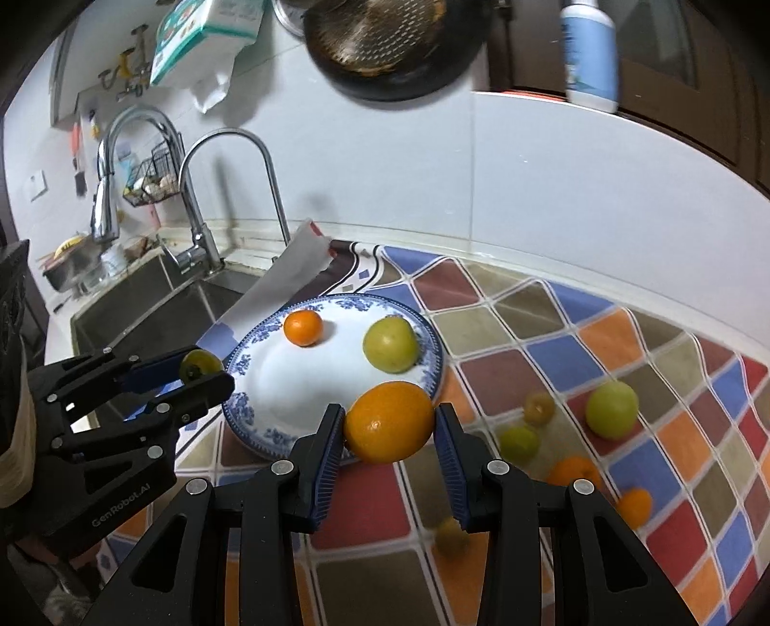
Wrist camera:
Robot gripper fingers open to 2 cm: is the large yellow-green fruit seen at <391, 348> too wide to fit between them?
yes
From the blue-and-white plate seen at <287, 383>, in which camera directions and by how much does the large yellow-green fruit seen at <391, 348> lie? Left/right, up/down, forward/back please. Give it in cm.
10.0 right / 3.6 up / 2.2 back
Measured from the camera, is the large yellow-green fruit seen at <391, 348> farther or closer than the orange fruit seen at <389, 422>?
farther
